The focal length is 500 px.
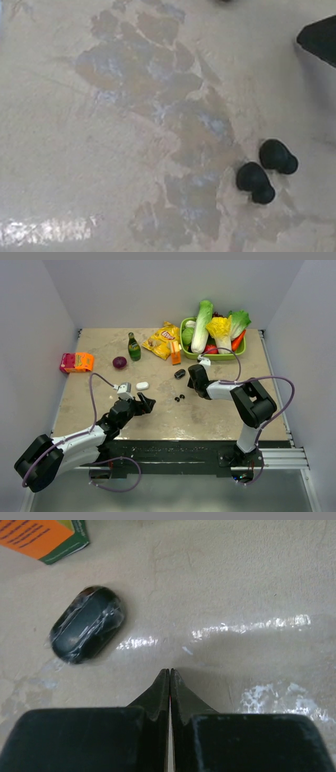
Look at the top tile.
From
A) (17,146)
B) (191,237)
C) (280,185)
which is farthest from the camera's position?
(280,185)

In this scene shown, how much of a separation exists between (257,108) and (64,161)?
0.144 meters

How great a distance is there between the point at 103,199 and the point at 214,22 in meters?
0.147

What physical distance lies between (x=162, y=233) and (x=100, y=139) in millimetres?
56

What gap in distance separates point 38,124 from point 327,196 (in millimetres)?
208

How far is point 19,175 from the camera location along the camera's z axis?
210 mm

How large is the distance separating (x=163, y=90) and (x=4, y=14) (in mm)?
90

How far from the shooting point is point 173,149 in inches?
10.52

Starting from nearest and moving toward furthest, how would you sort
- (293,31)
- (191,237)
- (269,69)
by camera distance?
1. (191,237)
2. (269,69)
3. (293,31)

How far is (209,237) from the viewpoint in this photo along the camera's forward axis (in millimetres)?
262

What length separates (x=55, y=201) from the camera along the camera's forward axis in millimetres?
215

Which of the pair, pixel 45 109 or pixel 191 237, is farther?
pixel 191 237

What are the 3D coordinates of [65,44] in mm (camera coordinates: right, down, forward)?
(-50, -39, 248)

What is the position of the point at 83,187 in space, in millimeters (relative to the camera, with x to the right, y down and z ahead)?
(-39, 28, 226)

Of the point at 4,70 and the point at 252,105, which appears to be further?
the point at 252,105

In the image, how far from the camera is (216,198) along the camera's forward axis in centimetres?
27.5

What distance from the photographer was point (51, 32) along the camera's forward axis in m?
0.245

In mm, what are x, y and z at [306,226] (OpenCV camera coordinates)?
(88, 65, 313)

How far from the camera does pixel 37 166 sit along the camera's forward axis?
216 millimetres

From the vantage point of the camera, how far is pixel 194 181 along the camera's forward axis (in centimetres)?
26.9

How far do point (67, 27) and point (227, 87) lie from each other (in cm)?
10.6

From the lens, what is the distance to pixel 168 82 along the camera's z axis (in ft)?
0.924

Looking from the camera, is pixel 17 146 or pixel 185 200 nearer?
pixel 17 146
